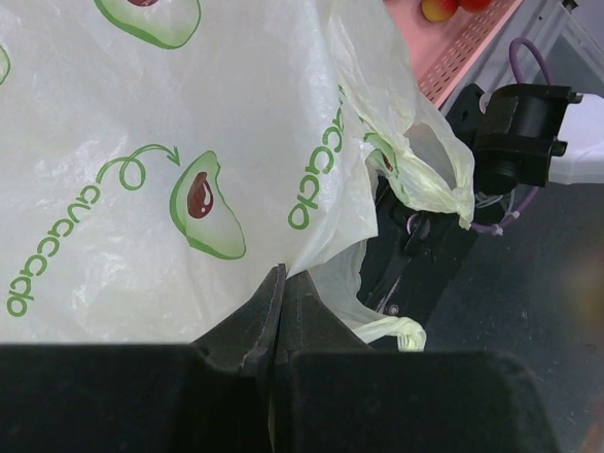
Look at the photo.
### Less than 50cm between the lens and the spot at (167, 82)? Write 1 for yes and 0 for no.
1

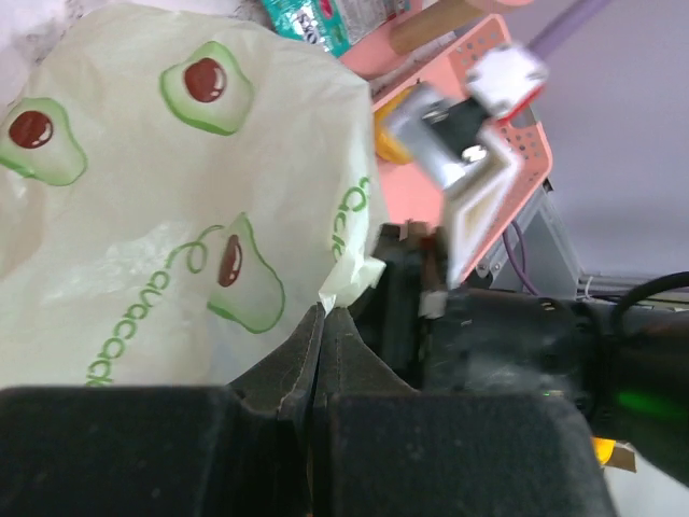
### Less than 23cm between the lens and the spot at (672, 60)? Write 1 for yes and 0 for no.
0

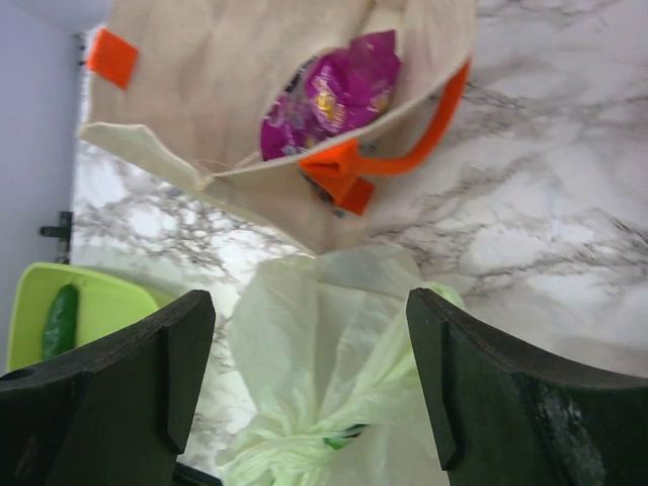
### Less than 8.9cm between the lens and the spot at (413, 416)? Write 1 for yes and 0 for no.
0

